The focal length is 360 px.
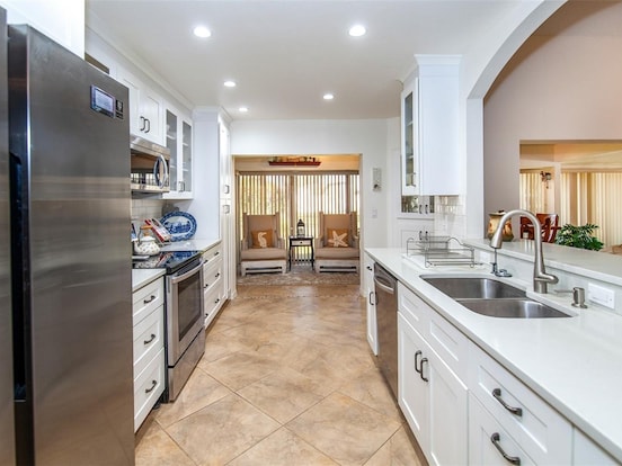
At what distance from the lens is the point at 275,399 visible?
93.3 inches

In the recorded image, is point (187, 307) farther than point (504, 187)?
No

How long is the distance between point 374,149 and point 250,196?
3.64 m

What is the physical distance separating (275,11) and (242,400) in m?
2.44

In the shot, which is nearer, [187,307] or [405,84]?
[187,307]

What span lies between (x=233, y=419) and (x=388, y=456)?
2.99ft

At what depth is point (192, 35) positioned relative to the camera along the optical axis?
2.46m

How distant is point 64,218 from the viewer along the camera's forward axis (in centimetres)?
96

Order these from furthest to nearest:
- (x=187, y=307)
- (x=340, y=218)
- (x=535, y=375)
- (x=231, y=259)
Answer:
(x=340, y=218) → (x=231, y=259) → (x=187, y=307) → (x=535, y=375)

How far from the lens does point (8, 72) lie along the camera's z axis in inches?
32.4

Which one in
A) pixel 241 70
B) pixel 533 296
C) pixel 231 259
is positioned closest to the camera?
pixel 533 296

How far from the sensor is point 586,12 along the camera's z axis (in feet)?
9.45

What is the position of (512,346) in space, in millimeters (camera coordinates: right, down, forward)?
(569, 320, 1011)

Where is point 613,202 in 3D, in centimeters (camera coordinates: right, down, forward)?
(752, -77, 886)

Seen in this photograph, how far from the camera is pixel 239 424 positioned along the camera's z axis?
2090mm

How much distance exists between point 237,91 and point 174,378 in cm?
274

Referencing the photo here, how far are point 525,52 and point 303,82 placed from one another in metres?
1.94

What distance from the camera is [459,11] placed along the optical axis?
216 centimetres

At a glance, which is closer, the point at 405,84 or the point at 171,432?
the point at 171,432

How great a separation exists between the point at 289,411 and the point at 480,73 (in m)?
2.59

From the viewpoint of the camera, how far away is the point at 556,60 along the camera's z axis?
10.1 feet

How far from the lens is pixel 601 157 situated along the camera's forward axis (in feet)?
22.1

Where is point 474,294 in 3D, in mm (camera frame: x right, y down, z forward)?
(926, 347, 2020)
